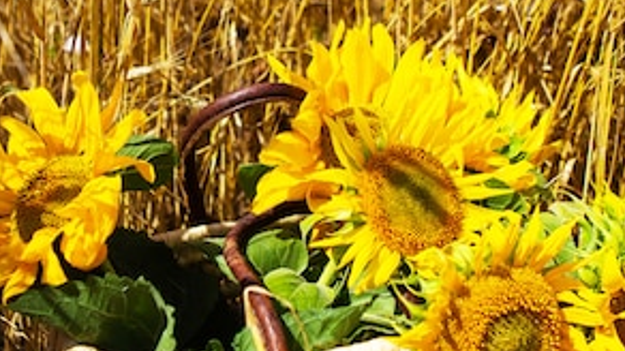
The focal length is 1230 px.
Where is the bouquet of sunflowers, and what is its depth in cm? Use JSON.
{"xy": [343, 242], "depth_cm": 92.8}
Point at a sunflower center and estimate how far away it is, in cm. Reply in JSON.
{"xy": [501, 341], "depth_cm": 87.5}
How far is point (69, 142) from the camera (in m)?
0.935
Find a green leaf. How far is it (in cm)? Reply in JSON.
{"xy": [101, 311], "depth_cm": 88.7}
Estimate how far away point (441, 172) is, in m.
0.941
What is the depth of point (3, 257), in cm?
89.5
